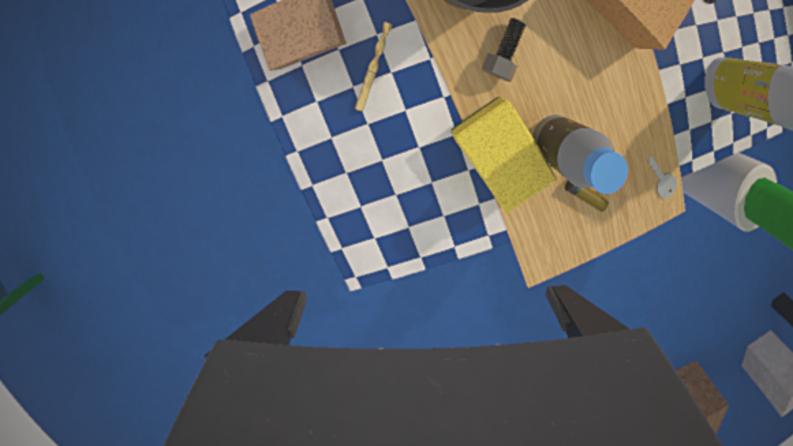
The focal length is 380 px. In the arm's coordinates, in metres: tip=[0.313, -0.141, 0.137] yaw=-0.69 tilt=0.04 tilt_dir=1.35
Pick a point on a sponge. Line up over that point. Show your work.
Sponge: at (504, 153)
Spot straight below the gripper: (418, 164)
Error right in the image ≈ 0.071 m
Error up in the image ≈ 0.020 m
Image right, in the arm's axes = (cos(yaw), sin(yaw)) = (cos(-0.69), sin(-0.69)) = (0.771, -0.637)
Image up, in the arm's axes = (-sin(yaw), cos(yaw)) = (0.637, 0.771)
Move = error right * image right + error up * image up = 0.071 * (0.771, -0.637) + 0.020 * (0.637, 0.771) = (0.067, -0.030) m
Target = tip + move = (0.313, -0.141) + (0.067, -0.030) = (0.380, -0.171) m
Distance to move = sqrt(0.067^2 + (-0.030)^2) = 0.073 m
Lined up already (within 0.02 m)? 0.073 >= 0.02, so no
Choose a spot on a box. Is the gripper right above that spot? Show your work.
Box: at (298, 27)
Spot straight below the gripper: (418, 164)
Error right in the image ≈ -0.097 m
Error up in the image ≈ 0.127 m
Image right, in the arm's axes = (cos(yaw), sin(yaw)) = (cos(-0.69), sin(-0.69)) = (0.771, -0.637)
Image up, in the arm's axes = (-sin(yaw), cos(yaw)) = (0.637, 0.771)
Move = error right * image right + error up * image up = -0.097 * (0.771, -0.637) + 0.127 * (0.637, 0.771) = (0.006, 0.160) m
Target = tip + move = (0.313, -0.141) + (0.006, 0.160) = (0.319, 0.019) m
Distance to move = sqrt(0.006^2 + 0.160^2) = 0.160 m
Lined up (within 0.02 m)? 0.160 >= 0.02, so no
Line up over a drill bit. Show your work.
Drill bit: at (373, 70)
Spot straight below the gripper: (418, 164)
Error right in the image ≈ -0.039 m
Error up in the image ≈ 0.088 m
Image right, in the arm's axes = (cos(yaw), sin(yaw)) = (cos(-0.69), sin(-0.69)) = (0.771, -0.637)
Image up, in the arm's axes = (-sin(yaw), cos(yaw)) = (0.637, 0.771)
Move = error right * image right + error up * image up = -0.039 * (0.771, -0.637) + 0.088 * (0.637, 0.771) = (0.026, 0.093) m
Target = tip + move = (0.313, -0.141) + (0.026, 0.093) = (0.339, -0.048) m
Distance to move = sqrt(0.026^2 + 0.093^2) = 0.097 m
Lined up already (within 0.02 m)? 0.097 >= 0.02, so no
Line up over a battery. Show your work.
Battery: at (587, 197)
Spot straight below the gripper: (418, 164)
Error right in the image ≈ 0.165 m
Error up in the image ≈ -0.027 m
Image right, in the arm's axes = (cos(yaw), sin(yaw)) = (cos(-0.69), sin(-0.69)) = (0.771, -0.637)
Image up, in the arm's axes = (-sin(yaw), cos(yaw)) = (0.637, 0.771)
Move = error right * image right + error up * image up = 0.165 * (0.771, -0.637) + (-0.027) * (0.637, 0.771) = (0.110, -0.126) m
Target = tip + move = (0.313, -0.141) + (0.110, -0.126) = (0.423, -0.267) m
Distance to move = sqrt(0.110^2 + (-0.126)^2) = 0.167 m
Lined up already (within 0.02 m)? 0.167 >= 0.02, so no
